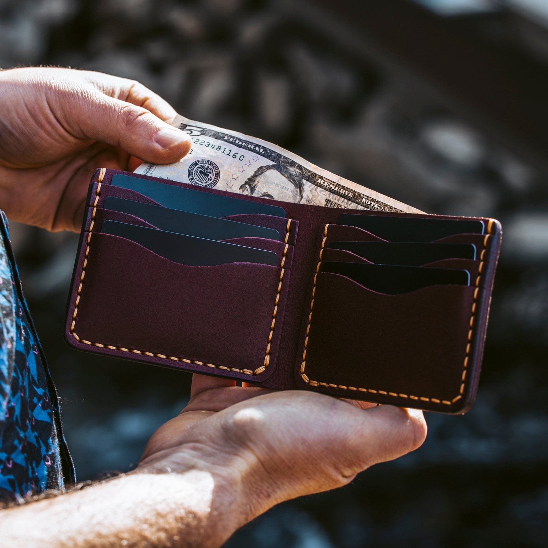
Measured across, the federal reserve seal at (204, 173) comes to 1.7 centimetres.
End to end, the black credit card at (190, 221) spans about 8.4 centimetres.
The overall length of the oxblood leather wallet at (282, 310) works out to 19.2 centimetres.
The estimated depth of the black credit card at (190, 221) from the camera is 34.2 centimetres.
